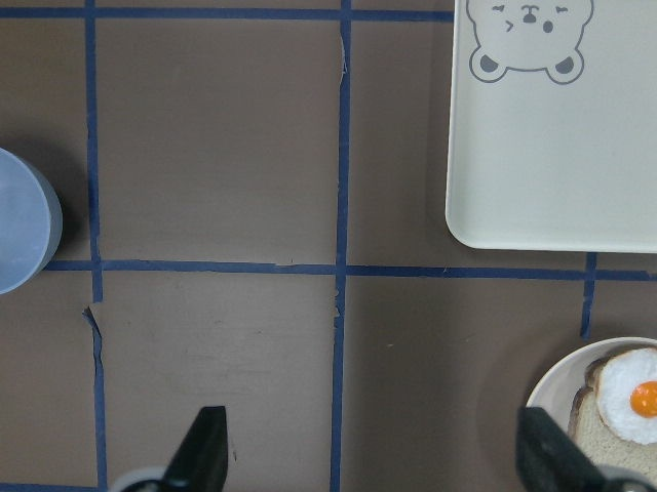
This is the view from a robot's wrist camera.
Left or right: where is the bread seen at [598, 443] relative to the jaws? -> right
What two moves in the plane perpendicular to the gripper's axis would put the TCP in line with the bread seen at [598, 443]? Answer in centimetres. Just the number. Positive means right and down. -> 24.7, 16.7
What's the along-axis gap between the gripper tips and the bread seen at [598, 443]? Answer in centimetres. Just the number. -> 28.8
